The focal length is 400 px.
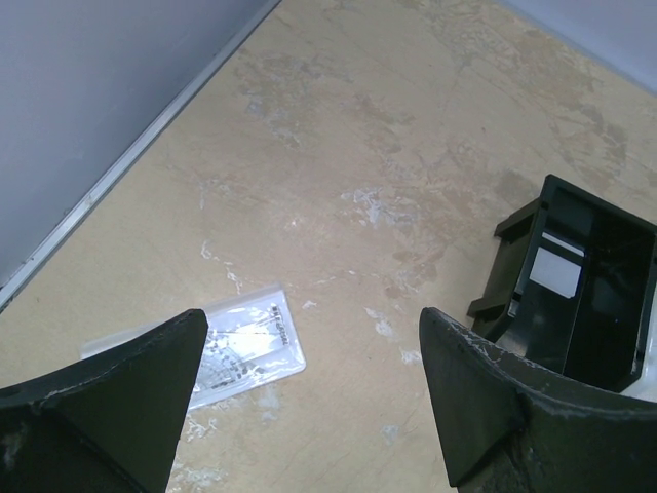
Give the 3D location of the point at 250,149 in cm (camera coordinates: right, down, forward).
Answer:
(-8.5, -10.3, 40.8)

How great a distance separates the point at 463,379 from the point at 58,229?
1.342 feet

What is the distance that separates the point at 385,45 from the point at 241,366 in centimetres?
39.1

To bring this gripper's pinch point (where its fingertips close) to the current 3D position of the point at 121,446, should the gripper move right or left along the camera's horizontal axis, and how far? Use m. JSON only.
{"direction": "left", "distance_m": 0.038}

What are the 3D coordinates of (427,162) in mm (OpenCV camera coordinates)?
(102, -94, 433)

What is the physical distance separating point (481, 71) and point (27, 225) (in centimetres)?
51.1

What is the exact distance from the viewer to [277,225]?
389mm

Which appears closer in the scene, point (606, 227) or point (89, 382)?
point (89, 382)

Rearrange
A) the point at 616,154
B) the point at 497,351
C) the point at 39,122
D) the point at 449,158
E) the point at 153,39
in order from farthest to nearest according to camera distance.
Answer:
the point at 616,154
the point at 449,158
the point at 153,39
the point at 39,122
the point at 497,351

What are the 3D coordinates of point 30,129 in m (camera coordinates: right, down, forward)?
(-0.234, -0.093, 0.305)

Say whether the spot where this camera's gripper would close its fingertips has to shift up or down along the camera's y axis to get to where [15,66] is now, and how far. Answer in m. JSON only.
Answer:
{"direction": "up", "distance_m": 0.149}

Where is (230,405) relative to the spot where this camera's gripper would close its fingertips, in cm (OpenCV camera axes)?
(-8.0, 10.7, 19.0)

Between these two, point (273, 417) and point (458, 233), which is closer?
point (273, 417)

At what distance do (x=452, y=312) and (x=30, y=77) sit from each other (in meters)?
0.394

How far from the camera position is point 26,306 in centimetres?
33.7

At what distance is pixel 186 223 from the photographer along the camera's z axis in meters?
0.377

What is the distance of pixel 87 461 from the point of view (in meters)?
0.075

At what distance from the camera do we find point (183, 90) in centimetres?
42.4

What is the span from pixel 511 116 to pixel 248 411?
0.427 metres

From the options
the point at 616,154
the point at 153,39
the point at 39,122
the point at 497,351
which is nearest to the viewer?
the point at 497,351

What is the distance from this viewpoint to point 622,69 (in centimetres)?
52.1

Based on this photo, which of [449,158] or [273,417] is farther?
[449,158]

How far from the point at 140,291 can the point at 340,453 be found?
0.739 feet

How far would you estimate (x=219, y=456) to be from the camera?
32.7cm

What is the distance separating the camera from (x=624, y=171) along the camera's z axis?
468mm

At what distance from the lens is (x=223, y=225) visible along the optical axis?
38.1cm

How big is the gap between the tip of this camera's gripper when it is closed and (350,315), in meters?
0.230
